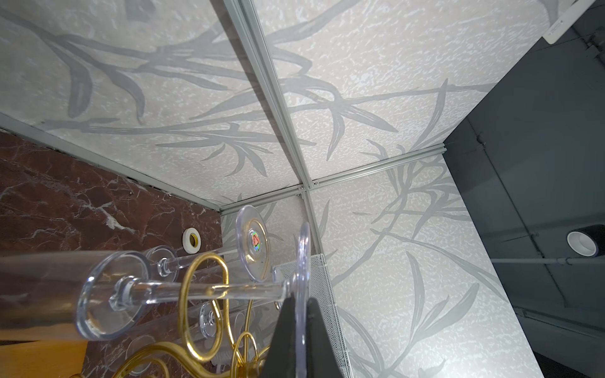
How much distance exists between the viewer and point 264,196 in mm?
914

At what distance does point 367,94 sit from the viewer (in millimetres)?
492

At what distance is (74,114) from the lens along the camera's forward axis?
35.6cm

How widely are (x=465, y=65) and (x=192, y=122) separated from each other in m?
0.608

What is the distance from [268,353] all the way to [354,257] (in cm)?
80.8

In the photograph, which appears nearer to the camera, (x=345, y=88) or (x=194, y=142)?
(x=345, y=88)

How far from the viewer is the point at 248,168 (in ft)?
2.246

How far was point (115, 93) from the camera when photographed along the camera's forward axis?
34.1 centimetres

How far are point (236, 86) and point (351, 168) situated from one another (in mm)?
599

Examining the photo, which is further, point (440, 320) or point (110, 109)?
point (440, 320)

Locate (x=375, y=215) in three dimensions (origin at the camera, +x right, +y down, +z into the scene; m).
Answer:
(0.295, 0.104, 0.847)

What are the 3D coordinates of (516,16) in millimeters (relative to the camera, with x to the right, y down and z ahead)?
(389, -292, 382)

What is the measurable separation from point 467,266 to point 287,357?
931mm

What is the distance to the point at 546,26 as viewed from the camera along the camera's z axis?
0.415m

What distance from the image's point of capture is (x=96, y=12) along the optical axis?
24.6 cm

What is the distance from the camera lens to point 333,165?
0.814 metres

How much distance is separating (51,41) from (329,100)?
1.425 feet

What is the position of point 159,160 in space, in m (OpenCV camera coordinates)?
(-0.354, -0.065, 0.529)

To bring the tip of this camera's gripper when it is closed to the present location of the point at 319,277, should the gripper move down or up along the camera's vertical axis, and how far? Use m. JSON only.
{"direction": "down", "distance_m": 0.260}

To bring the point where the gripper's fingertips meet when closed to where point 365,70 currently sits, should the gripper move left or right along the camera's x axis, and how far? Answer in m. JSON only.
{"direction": "right", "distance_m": 0.128}

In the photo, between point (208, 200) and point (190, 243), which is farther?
point (208, 200)

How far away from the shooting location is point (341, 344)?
0.719 meters

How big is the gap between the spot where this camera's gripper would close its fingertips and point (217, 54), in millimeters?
359

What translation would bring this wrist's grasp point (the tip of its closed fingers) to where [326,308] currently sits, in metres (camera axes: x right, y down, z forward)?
(0.089, 0.356, 0.666)

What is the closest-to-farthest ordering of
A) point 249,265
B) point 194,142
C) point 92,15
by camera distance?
point 249,265 → point 92,15 → point 194,142

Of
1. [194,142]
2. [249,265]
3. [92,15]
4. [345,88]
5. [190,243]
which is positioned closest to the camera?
[249,265]

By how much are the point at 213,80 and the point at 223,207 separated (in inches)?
25.44
